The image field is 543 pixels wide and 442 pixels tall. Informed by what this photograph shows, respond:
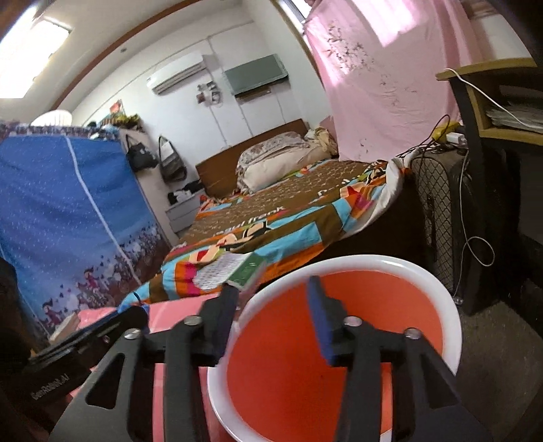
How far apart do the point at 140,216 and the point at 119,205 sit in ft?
0.886

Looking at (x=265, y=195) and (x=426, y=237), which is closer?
(x=426, y=237)

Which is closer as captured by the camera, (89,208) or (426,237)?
(426,237)

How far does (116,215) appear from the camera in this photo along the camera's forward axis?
4.024 ft

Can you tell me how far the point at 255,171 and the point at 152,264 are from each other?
1213 millimetres

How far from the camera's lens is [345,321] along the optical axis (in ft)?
0.244

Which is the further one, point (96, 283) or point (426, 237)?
point (96, 283)

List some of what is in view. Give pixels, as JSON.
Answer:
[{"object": "blue fabric wardrobe", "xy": [68, 204]}]

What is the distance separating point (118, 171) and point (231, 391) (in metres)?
1.886

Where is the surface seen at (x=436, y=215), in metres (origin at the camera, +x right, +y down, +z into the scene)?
(0.497, -0.035, 0.472)

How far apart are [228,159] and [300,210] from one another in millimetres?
1780

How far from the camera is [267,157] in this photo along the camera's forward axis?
192.1 centimetres

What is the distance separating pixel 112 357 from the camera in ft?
0.170

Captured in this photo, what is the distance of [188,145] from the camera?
235.8 cm

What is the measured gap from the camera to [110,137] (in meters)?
1.393

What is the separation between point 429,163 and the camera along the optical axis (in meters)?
0.436

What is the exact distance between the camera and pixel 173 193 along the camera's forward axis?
2.288 m

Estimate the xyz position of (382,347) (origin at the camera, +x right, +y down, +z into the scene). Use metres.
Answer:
(0.044, 0.047, 0.062)
